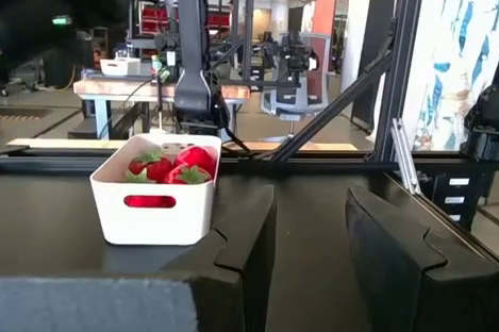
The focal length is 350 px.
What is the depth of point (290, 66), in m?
1.81
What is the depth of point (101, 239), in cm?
40.7
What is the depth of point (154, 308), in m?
0.04
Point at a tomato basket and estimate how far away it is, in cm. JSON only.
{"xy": [176, 226], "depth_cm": 39.7}
